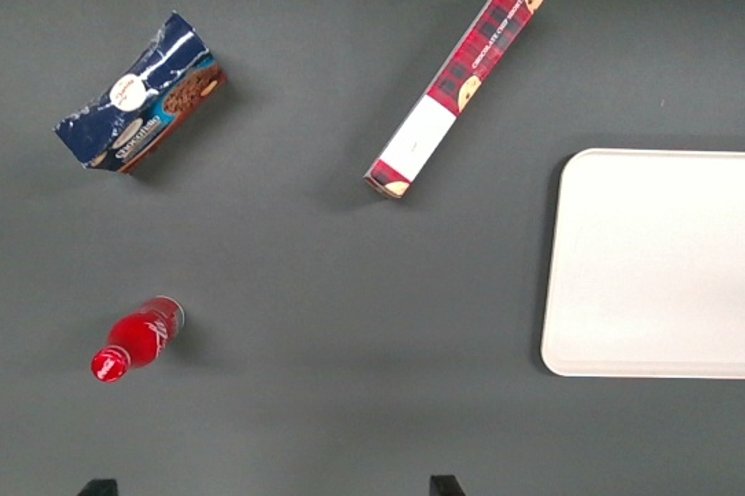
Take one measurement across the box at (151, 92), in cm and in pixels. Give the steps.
Physical size ≈ 15.1 cm
Edges: (79, 162), (203, 43)
Size in the image = √((203 − 79)² + (162 − 43)²) = 172 px
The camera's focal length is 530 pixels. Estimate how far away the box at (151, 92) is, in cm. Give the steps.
Distance = focal length × physical size ÷ size in the image = 530 × 15.1 ÷ 172 = 46.5 cm
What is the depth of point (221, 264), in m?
0.62
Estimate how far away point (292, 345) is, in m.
0.64
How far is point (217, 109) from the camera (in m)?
0.58
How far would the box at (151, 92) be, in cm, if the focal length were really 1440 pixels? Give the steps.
Distance = focal length × physical size ÷ size in the image = 1440 × 15.1 ÷ 172 = 126.4 cm
